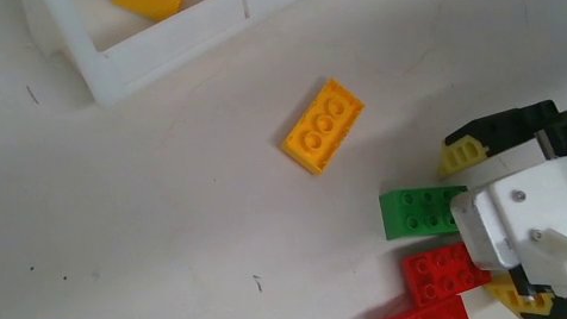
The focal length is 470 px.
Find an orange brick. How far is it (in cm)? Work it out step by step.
Position in the image: (323, 125)
Endpoints: (304, 112), (342, 140)
Size in the image = sqrt((342 - 304)^2 + (140 - 112)^2) = 47 px
Real size: about 3.2 cm
Depth = focal length * real size / size in the image = 470 * 3.2 / 47 = 32.0 cm
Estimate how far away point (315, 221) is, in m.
0.302
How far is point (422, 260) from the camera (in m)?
0.298
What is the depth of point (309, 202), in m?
0.304
